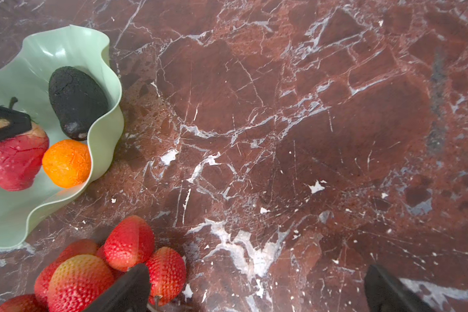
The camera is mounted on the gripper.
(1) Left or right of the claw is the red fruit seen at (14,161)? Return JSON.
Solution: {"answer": "left"}
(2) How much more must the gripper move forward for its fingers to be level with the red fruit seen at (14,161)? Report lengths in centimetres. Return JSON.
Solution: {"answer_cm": 13.1}
